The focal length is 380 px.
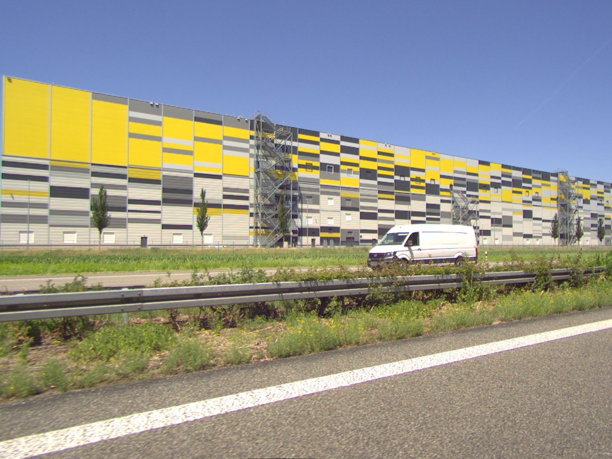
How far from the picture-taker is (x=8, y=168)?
61.1 metres

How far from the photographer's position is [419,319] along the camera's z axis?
620 centimetres

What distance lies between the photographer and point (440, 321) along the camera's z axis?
6.31m

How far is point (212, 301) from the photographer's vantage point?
234 inches

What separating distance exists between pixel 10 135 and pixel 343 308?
76144 millimetres

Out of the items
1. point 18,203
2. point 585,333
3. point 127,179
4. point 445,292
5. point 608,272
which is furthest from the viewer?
point 127,179

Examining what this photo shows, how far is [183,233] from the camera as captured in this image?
76.7 m

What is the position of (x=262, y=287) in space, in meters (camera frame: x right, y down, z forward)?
(-0.73, 0.94, 6.28)

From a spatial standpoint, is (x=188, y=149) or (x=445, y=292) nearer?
(x=445, y=292)

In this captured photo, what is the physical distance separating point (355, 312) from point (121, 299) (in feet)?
13.2

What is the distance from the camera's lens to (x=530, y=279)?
1074cm

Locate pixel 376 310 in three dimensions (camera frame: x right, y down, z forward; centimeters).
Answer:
(110, 121, 595)

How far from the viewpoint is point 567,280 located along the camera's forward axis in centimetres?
1167

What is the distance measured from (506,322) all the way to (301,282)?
11.7 ft

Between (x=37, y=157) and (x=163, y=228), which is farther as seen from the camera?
(x=163, y=228)

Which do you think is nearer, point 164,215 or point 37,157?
point 37,157

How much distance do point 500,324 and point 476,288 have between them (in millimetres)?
2862

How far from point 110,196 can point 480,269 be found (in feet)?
240

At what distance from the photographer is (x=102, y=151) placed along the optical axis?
226ft

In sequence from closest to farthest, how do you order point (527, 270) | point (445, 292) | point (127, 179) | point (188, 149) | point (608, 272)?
point (445, 292) < point (527, 270) < point (608, 272) < point (127, 179) < point (188, 149)

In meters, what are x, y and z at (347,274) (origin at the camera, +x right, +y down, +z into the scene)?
(0.79, 0.83, 7.20)

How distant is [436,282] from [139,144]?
7522 centimetres

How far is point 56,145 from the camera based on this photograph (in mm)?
64986
